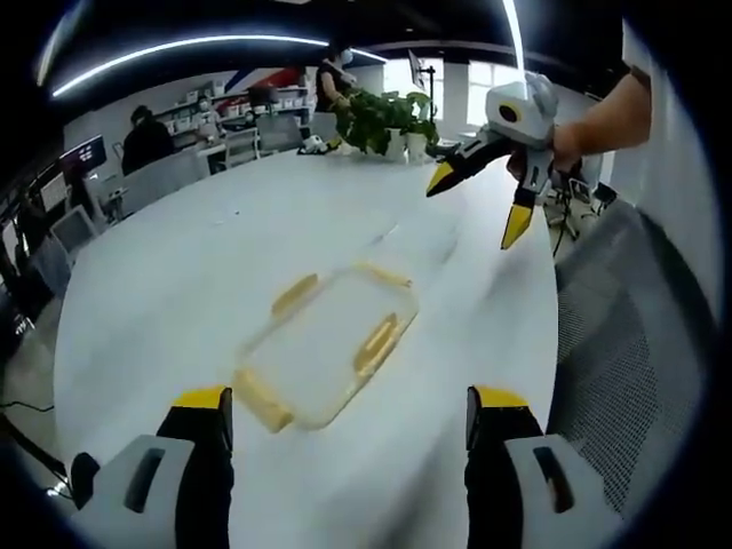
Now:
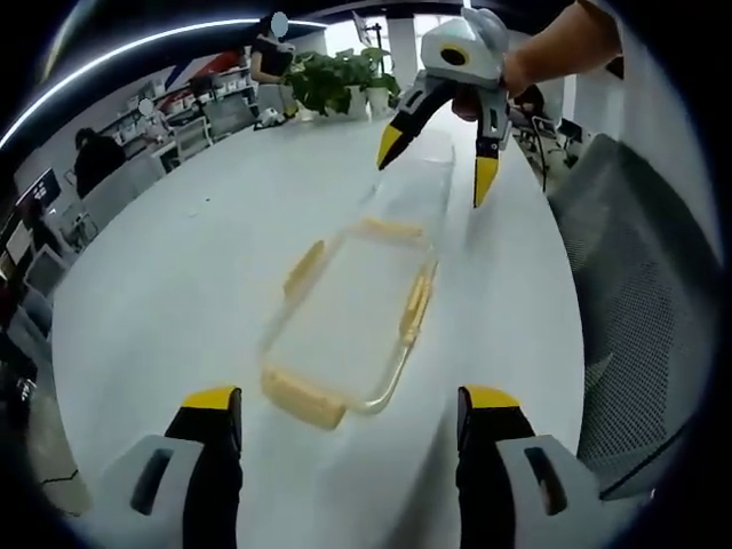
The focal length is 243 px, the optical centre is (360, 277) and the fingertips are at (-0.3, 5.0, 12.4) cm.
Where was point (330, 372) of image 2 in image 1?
[288, 386]
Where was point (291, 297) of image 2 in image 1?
[278, 316]
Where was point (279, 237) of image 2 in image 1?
[286, 262]
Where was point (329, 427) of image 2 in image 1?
[273, 430]
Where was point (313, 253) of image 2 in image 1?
[305, 283]
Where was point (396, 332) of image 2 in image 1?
[350, 367]
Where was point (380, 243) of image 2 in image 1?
[371, 285]
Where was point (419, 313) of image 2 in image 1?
[380, 354]
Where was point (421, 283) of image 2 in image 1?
[386, 328]
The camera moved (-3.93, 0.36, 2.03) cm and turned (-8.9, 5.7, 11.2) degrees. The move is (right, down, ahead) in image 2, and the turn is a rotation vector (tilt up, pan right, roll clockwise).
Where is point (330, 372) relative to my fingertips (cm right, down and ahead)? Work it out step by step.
Same point in image 1: (288, 386)
Lens distortion: too large to triangulate
Depth ≈ 16.4 cm
Right of the camera ≈ -2.2 cm
Down from the camera ≈ 6.9 cm
Offset = (right, down, depth) - fingertips = (-2.2, 6.9, 16.4) - (-0.3, 5.0, 12.4) = (-1.9, 1.9, 4.0) cm
Would closing now pinch that exact spot? no
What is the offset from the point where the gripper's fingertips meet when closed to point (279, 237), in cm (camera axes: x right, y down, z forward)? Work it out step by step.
Same point in image 1: (286, 262)
Lens distortion: small
Without the rotation = (286, 262) rotated by (8.9, -5.7, -11.2) degrees = (252, 240)
Shift in x = 252 - 279 = -27 px
Pixels from centre = 252 - 360 = -108 px
Depth = (focal length × move right - pixels from centre × move ahead) / shift = (243 × (-3.93) - (-108) × 2.03) / (-27) = (-954.99 - (-219.24)) / (-27) = -735.75 / (-27) = 27.2 cm
Right of the camera ≈ -9.6 cm
Down from the camera ≈ -4.7 cm
Offset = (right, down, depth) - fingertips = (-9.6, -4.7, 27.2) - (-0.3, 5.0, 12.4) = (-9.3, -9.7, 14.8) cm
Would closing now pinch that exact spot? no
